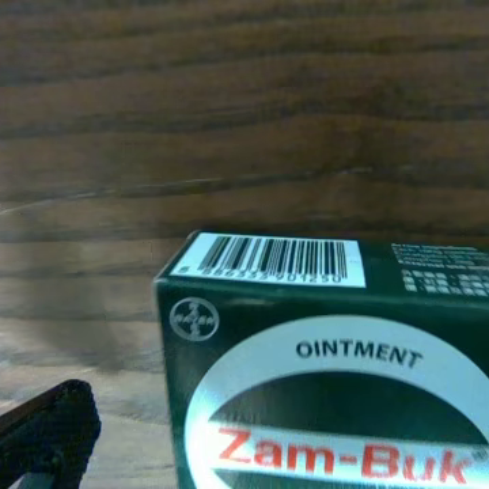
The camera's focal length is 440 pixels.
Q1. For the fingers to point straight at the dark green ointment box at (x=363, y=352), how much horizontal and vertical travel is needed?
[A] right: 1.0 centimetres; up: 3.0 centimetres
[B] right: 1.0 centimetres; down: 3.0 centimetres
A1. A

